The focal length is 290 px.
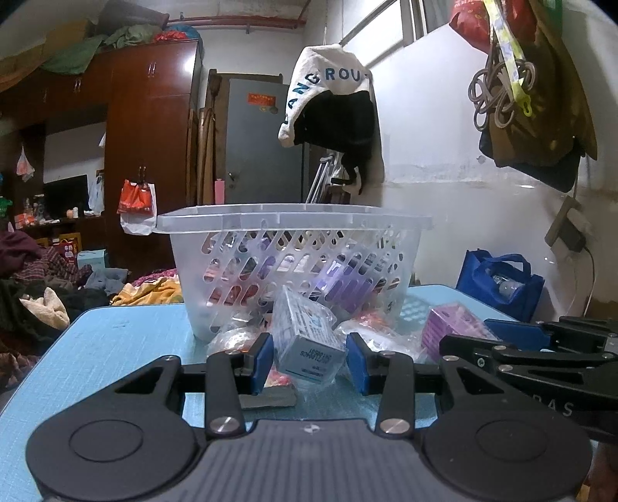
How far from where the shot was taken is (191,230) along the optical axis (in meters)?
0.22

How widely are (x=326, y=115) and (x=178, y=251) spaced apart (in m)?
1.29

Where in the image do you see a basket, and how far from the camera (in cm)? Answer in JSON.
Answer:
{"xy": [293, 247], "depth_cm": 25.3}

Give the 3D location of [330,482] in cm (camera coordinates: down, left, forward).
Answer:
(4.0, -0.4, 4.4)

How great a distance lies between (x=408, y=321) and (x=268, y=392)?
0.704 ft

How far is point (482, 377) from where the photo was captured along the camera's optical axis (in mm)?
78

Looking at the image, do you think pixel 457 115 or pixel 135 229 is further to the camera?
pixel 135 229

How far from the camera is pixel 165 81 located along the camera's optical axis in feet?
6.04

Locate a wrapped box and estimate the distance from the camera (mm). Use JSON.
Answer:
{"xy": [309, 340], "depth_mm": 132}

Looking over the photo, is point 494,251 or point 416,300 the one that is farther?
point 494,251

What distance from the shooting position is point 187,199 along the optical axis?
2.24 metres

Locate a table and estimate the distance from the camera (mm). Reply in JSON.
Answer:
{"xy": [115, 348], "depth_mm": 246}

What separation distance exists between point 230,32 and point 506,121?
3251 millimetres

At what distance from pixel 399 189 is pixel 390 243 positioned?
3.478ft

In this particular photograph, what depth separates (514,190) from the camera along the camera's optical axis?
0.64m

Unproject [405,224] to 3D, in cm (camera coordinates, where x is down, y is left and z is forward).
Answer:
(-4.8, -9.5, 26.8)

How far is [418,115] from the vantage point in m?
1.01

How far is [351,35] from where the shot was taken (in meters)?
1.13

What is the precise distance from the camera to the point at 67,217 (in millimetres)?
1951

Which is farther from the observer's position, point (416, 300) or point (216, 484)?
point (416, 300)
